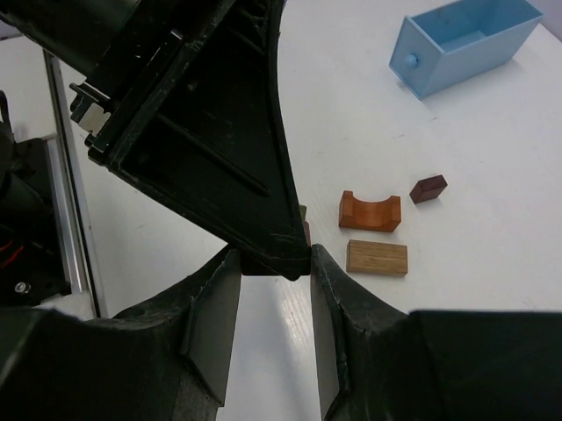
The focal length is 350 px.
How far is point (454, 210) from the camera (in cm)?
38.6
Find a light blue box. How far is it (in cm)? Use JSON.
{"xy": [459, 56], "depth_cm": 41.0}
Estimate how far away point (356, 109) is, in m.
0.448
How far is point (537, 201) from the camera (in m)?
0.393
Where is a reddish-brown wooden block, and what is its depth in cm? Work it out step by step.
Location: (360, 215)
Endpoints: (340, 208), (400, 215)
Span in the image = sqrt((400 - 340)**2 + (215 - 208)**2) = 60 px
Actual span ~ 6.2 cm
Distance = focal length * actual span / span in the image = 350 * 6.2 / 60 = 36.2 cm
